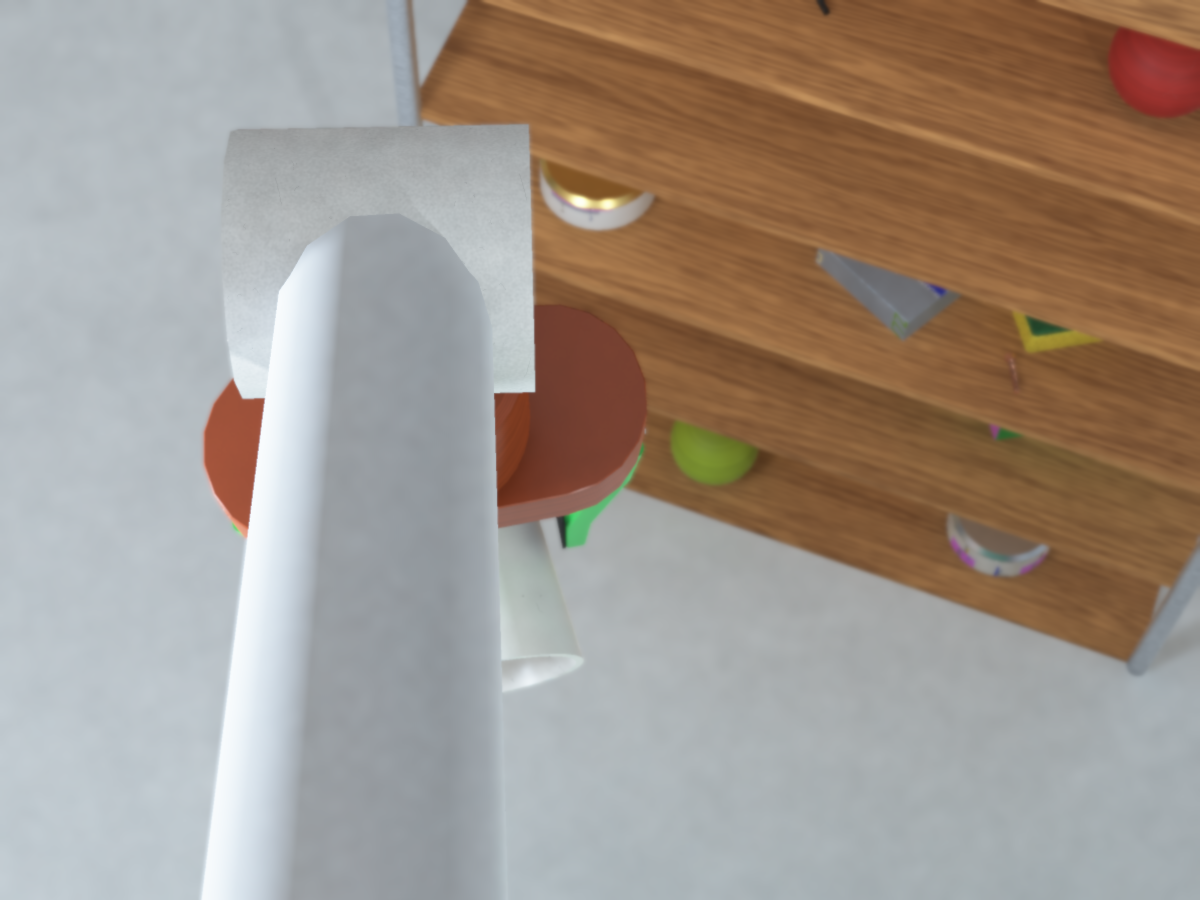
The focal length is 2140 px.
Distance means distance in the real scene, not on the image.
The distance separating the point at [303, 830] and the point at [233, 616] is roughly 1.42 m.
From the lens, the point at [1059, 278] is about 1.37 m away.
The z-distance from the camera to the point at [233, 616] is 1.71 m.
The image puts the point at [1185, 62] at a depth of 1.20 m.
